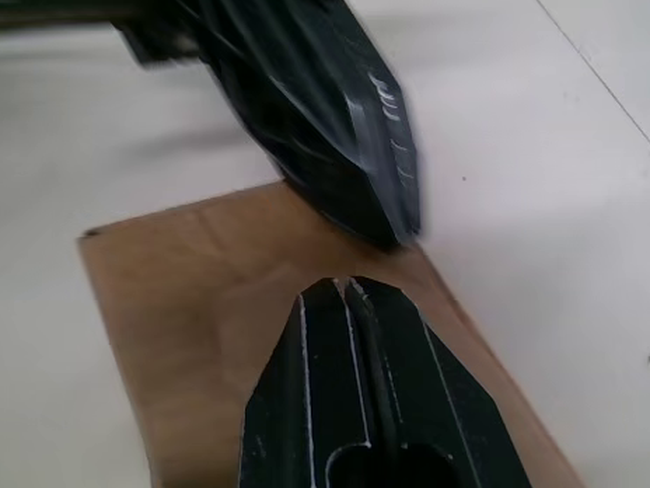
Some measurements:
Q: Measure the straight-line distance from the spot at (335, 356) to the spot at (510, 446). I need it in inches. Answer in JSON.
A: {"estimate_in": 0.9}
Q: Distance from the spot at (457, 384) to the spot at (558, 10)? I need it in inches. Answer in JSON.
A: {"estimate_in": 10.8}
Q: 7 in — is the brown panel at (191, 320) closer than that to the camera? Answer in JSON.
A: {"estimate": true}
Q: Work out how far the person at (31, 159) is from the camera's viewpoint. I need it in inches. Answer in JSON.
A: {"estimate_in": null}
